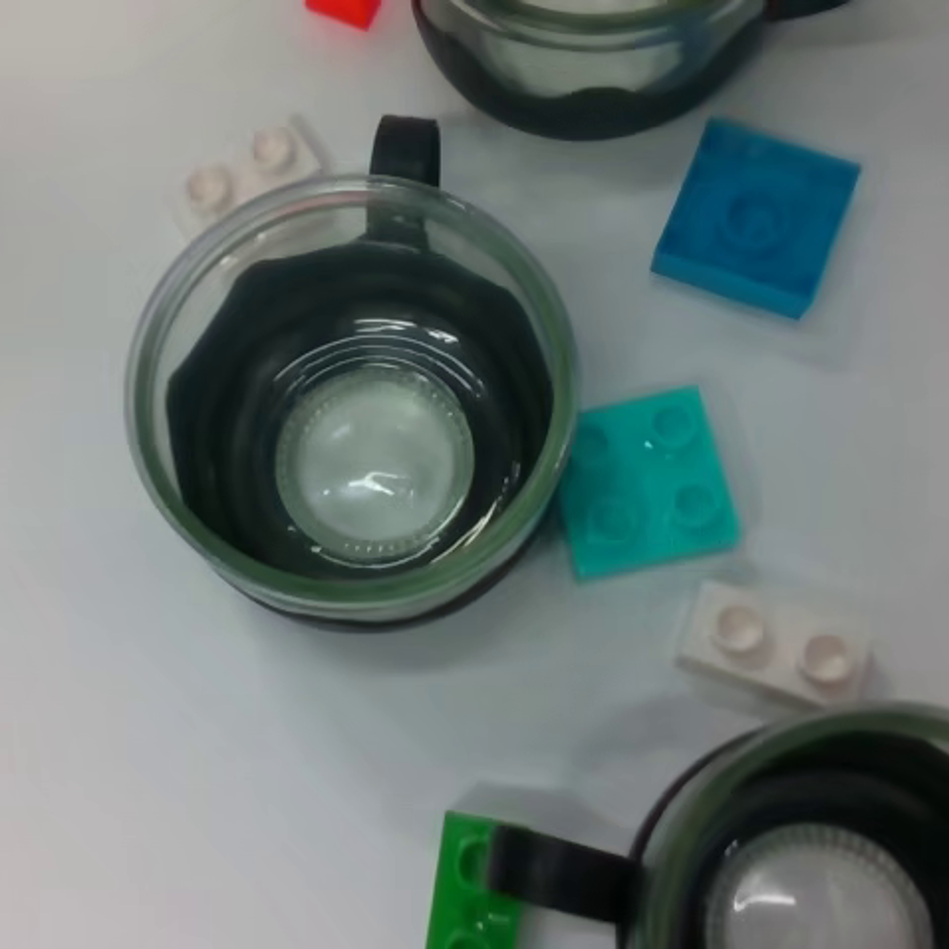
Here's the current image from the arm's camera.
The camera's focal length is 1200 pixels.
(1) Rotate this image 180 degrees: would the white block seen at (x=777, y=640) then appear higher than the teal block seen at (x=650, y=483)?
Solution: yes
(2) If you kept only the pixel columns with index below width / 2, would the white block seen at (x=777, y=640) still be visible?
Solution: no
